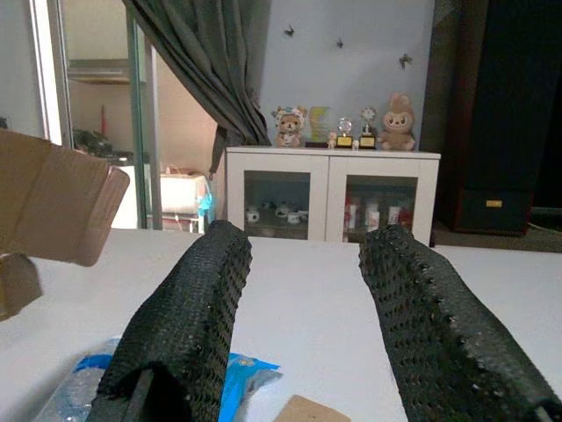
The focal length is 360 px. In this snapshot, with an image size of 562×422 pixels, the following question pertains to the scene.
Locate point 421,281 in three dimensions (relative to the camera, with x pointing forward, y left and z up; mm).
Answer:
(71, -28, -14)

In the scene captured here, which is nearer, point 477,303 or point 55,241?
point 477,303

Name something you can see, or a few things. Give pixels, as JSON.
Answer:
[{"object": "glass-fronted white cabinet", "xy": [332, 195]}]

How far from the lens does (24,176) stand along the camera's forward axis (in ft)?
0.843

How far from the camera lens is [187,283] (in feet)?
0.221

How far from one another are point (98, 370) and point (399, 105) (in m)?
1.256

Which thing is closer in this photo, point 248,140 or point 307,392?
point 307,392

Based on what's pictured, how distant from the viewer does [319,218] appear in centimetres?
116.4

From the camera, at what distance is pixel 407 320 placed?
7.6cm

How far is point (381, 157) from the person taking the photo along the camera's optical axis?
1.091 metres

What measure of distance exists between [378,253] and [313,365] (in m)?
0.290

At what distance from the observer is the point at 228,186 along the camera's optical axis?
1192 millimetres

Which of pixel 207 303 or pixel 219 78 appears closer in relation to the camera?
pixel 207 303

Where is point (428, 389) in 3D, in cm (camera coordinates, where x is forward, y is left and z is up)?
(6.7, -2.8, -3.4)

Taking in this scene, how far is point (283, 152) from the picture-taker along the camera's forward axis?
1.143 m

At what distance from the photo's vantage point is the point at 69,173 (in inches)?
11.03

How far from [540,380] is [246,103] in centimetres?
142.1

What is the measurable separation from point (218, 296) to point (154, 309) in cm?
1.2
